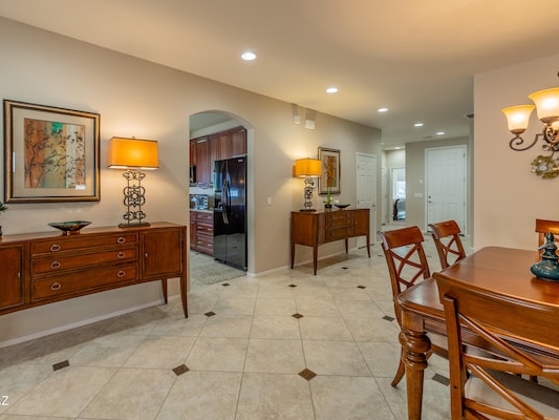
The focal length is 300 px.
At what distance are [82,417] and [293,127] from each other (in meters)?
4.24

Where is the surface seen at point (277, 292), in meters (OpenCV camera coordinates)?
(-0.04, 1.02, 3.70)

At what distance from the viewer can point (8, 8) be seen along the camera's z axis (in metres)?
2.13

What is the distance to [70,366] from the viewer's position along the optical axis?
2.04m

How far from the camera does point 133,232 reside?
2579mm

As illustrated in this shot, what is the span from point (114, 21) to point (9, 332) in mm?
2685

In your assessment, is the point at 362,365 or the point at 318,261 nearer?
the point at 362,365

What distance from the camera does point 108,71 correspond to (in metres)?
2.80

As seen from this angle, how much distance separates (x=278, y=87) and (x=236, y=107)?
24.4 inches

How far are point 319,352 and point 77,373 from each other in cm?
175

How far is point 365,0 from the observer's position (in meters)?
2.25

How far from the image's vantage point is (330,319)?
295 cm

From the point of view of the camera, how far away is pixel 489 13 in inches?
97.9

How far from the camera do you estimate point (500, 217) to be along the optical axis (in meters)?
3.70

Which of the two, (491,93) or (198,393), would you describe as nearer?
(198,393)

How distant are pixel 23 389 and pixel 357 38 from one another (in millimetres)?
3711

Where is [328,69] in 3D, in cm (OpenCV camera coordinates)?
(55, -160, 347)

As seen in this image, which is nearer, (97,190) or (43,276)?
(43,276)

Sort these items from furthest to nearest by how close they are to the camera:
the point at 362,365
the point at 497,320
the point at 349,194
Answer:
the point at 349,194 > the point at 362,365 > the point at 497,320

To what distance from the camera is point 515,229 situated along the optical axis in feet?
11.9

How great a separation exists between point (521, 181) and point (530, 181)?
0.07 metres

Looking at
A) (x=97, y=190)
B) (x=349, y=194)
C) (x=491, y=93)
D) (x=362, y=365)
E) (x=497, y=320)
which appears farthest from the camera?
(x=349, y=194)

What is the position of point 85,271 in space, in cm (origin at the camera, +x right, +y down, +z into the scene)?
(-158, 50, 231)
